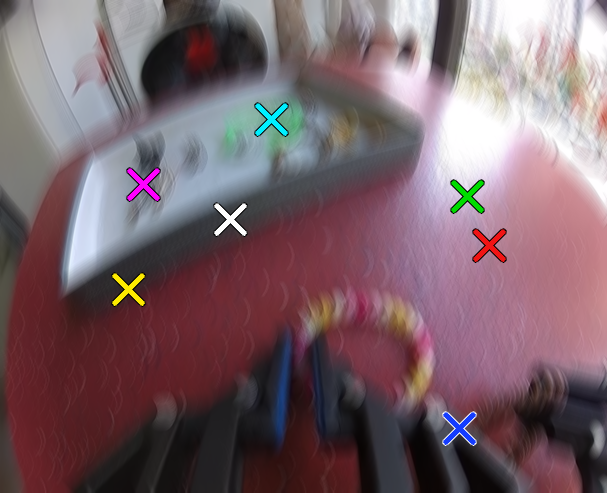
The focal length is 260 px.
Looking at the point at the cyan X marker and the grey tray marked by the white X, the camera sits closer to the grey tray marked by the white X.
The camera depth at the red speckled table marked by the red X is 16 cm.
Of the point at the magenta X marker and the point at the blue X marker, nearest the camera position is the point at the blue X marker.
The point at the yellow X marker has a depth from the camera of 15 cm.
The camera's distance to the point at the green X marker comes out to 19 cm.
